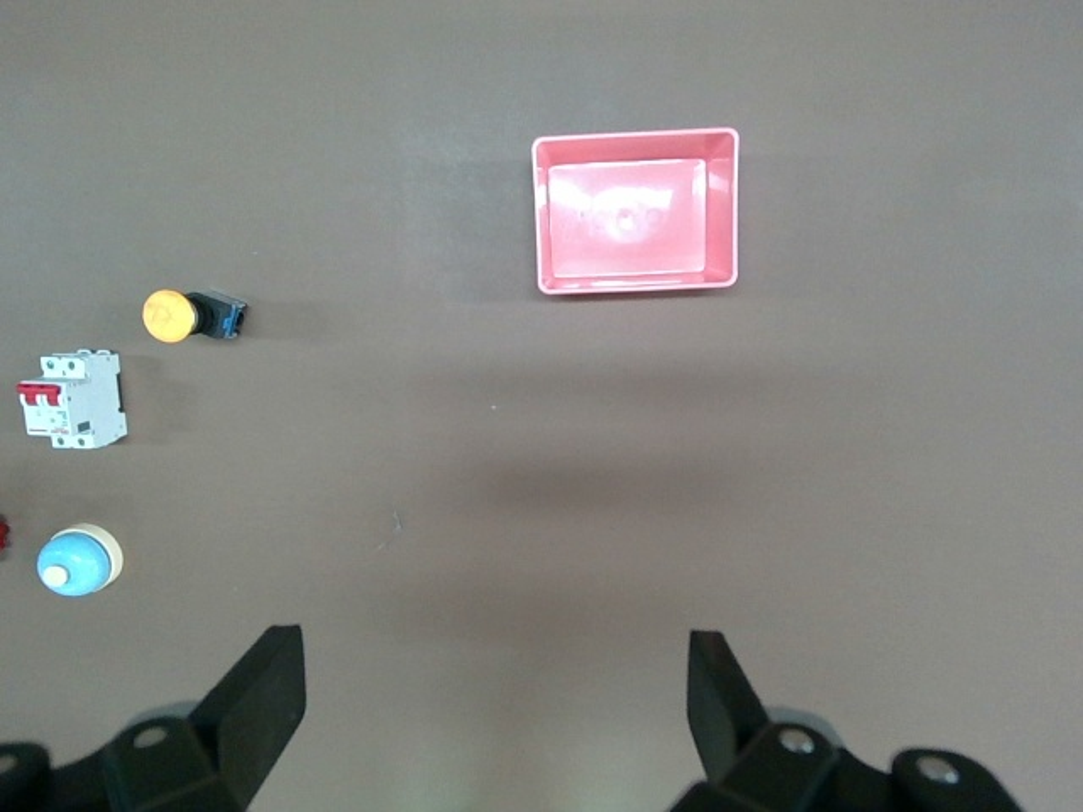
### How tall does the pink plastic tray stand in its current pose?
5.4cm.

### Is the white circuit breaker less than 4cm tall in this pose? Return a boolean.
False

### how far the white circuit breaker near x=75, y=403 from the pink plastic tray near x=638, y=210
47.6cm.

